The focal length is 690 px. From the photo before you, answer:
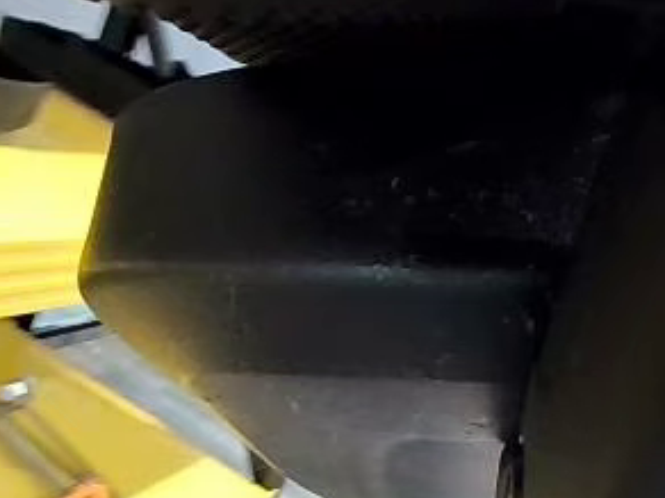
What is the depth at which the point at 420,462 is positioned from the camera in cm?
10.7

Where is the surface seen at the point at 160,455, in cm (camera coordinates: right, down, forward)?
(-19.0, 23.5, 86.7)

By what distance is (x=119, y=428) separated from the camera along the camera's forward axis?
0.89 m

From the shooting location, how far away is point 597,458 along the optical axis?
73 mm

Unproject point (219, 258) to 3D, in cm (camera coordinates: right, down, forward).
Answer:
(-1.3, 0.1, 8.6)

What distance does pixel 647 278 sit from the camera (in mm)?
61

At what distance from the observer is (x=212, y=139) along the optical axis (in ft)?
0.30

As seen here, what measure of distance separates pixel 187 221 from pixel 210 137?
11 millimetres

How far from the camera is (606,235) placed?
0.07m

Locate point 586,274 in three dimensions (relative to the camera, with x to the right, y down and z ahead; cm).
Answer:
(2.6, 0.3, 6.9)

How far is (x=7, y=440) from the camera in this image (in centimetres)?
81.5

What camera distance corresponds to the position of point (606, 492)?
7.3 centimetres

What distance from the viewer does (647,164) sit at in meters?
0.06

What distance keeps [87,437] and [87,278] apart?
821mm
